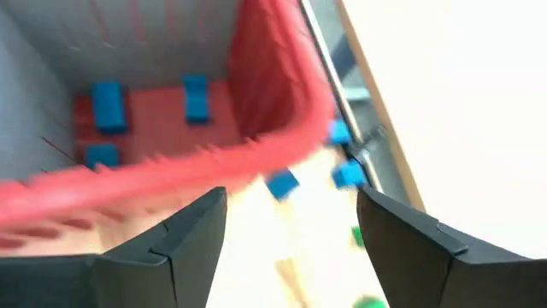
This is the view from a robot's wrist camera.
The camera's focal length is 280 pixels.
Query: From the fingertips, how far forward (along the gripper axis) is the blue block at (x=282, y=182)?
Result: ~24.0 centimeters
